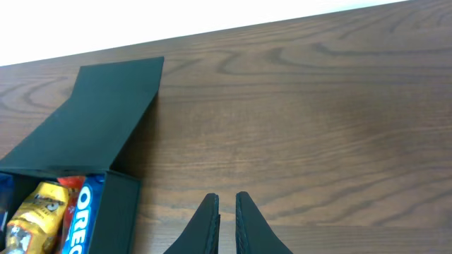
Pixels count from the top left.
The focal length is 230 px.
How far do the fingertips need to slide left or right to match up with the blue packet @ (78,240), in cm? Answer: 17.6 cm left
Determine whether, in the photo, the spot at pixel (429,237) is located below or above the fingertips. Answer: below
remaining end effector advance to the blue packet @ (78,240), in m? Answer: 0.118 m
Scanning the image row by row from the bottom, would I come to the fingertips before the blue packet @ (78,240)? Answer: no
